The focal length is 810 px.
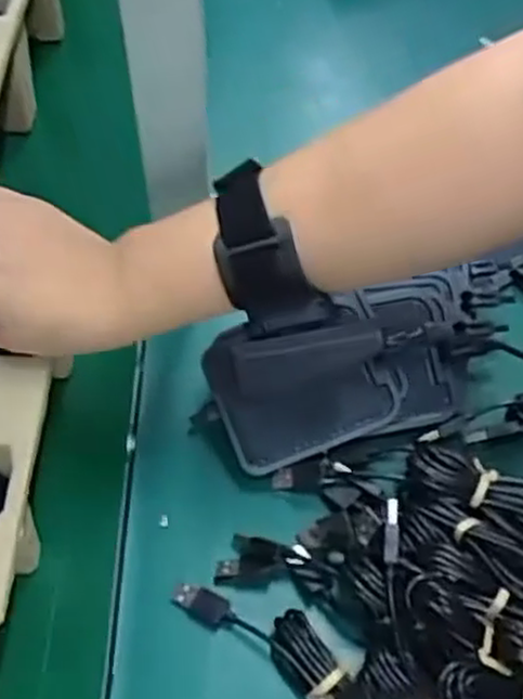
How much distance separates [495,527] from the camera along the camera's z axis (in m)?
0.429

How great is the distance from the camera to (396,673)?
39.7 cm

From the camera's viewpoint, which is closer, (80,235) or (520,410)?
(80,235)

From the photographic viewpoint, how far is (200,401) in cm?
48.5

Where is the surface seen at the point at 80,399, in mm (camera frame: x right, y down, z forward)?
(-111, 30, 487)

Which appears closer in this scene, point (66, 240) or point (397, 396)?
point (66, 240)

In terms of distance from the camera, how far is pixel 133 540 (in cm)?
47.5

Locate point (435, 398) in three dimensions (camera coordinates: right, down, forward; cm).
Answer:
(10.1, 2.8, 48.2)

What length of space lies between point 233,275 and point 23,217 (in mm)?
115

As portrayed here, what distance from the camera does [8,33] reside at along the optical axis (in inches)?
20.85

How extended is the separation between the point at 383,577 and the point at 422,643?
4.1 cm

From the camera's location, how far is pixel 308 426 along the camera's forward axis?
48.3 cm

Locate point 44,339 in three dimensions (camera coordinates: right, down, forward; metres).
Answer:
(-0.101, -0.005, 0.371)

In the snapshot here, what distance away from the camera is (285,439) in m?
0.482

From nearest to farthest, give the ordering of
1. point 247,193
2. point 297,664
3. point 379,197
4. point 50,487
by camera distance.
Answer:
point 379,197, point 247,193, point 297,664, point 50,487

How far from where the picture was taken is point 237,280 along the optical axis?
1.133 ft

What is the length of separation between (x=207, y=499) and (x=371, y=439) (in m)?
0.102

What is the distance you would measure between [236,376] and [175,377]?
1.50 inches

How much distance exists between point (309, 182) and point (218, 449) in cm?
20.5

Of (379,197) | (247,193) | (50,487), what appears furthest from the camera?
(50,487)

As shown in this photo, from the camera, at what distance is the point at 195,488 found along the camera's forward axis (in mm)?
471

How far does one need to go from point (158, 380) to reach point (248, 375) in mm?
58

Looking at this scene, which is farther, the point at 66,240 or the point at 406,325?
the point at 406,325
